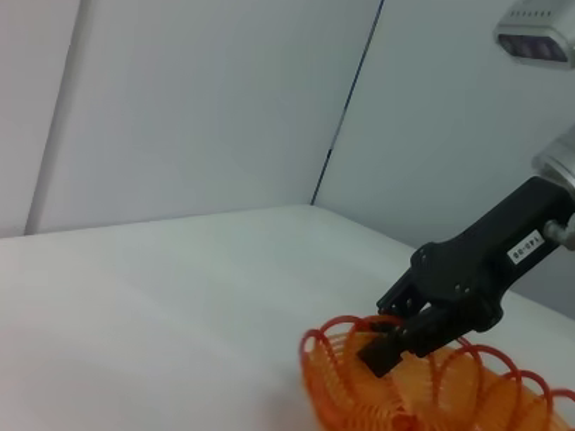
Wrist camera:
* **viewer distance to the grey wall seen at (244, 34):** 26.8 in
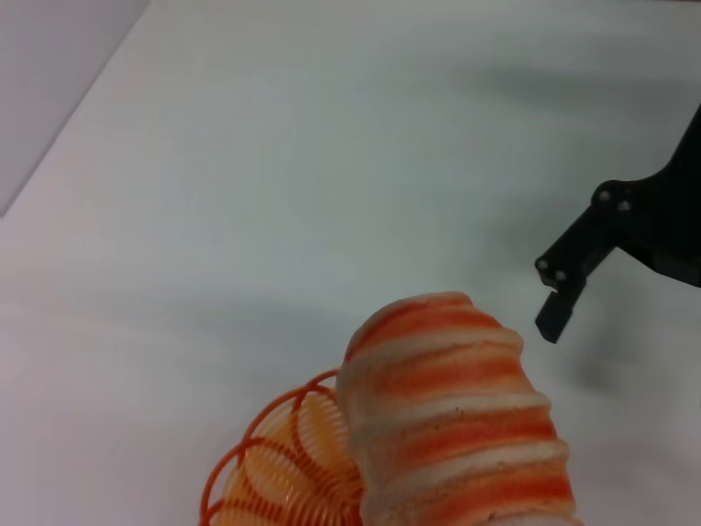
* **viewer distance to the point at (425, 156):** 18.8 in
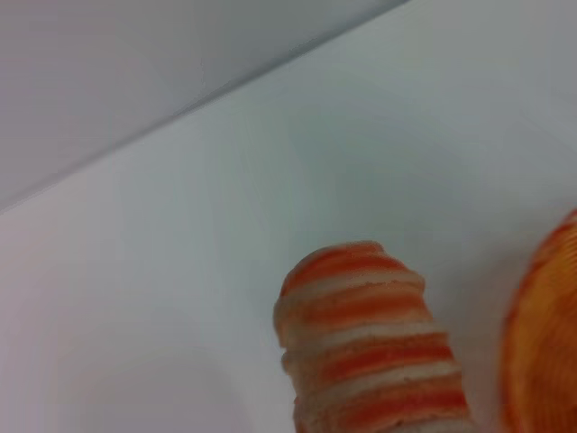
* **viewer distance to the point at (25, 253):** 12.7 in
